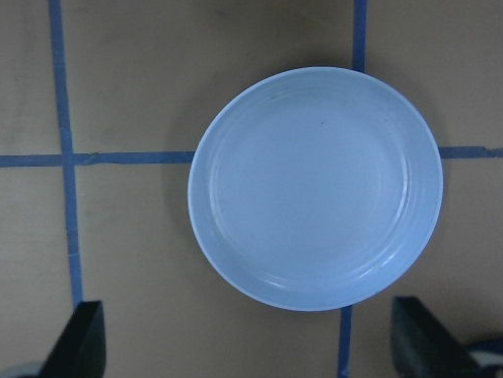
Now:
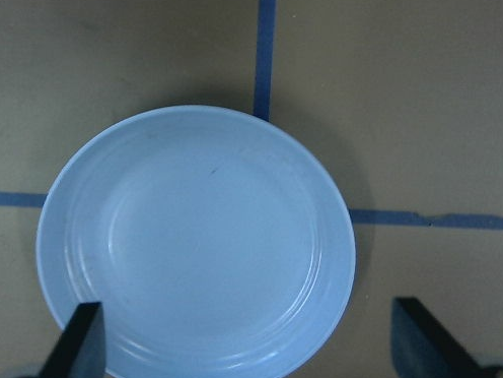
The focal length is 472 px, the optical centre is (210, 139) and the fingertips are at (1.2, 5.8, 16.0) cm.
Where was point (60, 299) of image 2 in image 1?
[205, 235]
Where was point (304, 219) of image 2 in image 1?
[398, 157]
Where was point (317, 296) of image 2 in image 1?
[409, 220]
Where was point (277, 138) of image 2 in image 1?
[377, 90]
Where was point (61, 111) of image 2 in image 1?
[198, 82]
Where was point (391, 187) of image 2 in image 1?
[463, 127]
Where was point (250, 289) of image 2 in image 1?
[352, 219]
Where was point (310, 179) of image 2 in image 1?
[403, 123]
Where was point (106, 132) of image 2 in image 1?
[242, 95]
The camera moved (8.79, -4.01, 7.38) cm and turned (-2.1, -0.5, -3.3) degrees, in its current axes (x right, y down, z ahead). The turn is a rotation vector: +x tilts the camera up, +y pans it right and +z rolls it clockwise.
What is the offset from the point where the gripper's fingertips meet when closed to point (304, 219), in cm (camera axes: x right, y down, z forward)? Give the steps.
Match in image 1: (398, 157)
Lens distortion: small
Corrected for the turn = (398, 157) rotated by (2.1, 0.5, 3.3) degrees = (402, 151)
Parallax in x = 402 − 304 = 98 px
Pixels from centre = 402 − 210 = 192 px
Depth = (focal length × move right − pixels from centre × move ahead) ÷ parallax = (472 × 8.79 − 192 × 7.38) ÷ 98 = (4148.88 − 1416.96) ÷ 98 = 2731.92 ÷ 98 = 27.9 cm
Right of the camera = (x − centre x) × depth ÷ focal length = (304 − 210) × 27.9 ÷ 472 = 5.6 cm
Down from the camera = (y − centre y) × depth ÷ focal length = (219 − 139) × 27.9 ÷ 472 = 4.7 cm
Offset = (right, down, depth) − fingertips = (5.6, 4.7, 27.9) − (1.2, 5.8, 16.0) = (4.4, -1.1, 11.9) cm
If I closed now, would that point be between the fingertips? no
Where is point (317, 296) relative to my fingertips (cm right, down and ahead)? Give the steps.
Match in image 1: (409, 220)
Lens distortion: small
Corrected for the turn = (409, 220) rotated by (2.1, 0.5, 3.3) degrees = (408, 214)
Parallax in x = 408 − 317 = 91 px
Pixels from centre = 408 − 210 = 198 px
Depth = (focal length × move right − pixels from centre × move ahead) ÷ parallax = (472 × 8.79 − 198 × 7.38) ÷ 91 = (4148.88 − 1461.24) ÷ 91 = 2687.64 ÷ 91 = 29.5 cm
Right of the camera = (x − centre x) × depth ÷ focal length = (317 − 210) × 29.5 ÷ 472 = 6.7 cm
Down from the camera = (y − centre y) × depth ÷ focal length = (296 − 139) × 29.5 ÷ 472 = 9.8 cm
Offset = (right, down, depth) − fingertips = (6.7, 9.8, 29.5) − (1.2, 5.8, 16.0) = (5.5, 4.0, 13.5) cm
If I closed now, would that point be between the fingertips? no
